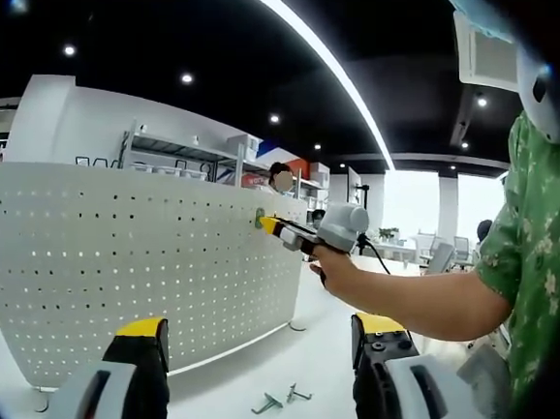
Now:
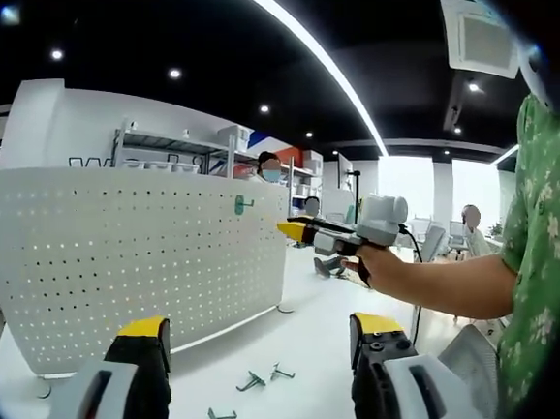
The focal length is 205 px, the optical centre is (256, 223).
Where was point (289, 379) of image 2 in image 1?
[306, 401]
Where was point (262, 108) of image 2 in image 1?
[272, 118]
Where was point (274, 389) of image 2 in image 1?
[291, 411]
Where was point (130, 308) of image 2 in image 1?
hidden
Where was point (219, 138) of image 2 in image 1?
[228, 147]
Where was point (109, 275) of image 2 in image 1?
[114, 289]
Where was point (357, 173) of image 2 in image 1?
[366, 187]
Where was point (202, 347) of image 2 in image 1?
[212, 366]
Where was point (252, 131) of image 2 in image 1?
[261, 140]
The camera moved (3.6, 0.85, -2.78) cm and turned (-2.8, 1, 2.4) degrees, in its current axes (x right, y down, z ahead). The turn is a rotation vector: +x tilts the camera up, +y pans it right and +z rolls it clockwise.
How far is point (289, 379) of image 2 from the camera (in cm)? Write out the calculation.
Match in image 1: (306, 401)
Lens distortion: too large to triangulate
Depth by eye ≈ 30.0 cm
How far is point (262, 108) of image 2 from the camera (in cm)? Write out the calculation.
Match in image 1: (272, 118)
Lens distortion: too large to triangulate
Depth by eye ≈ 331.5 cm
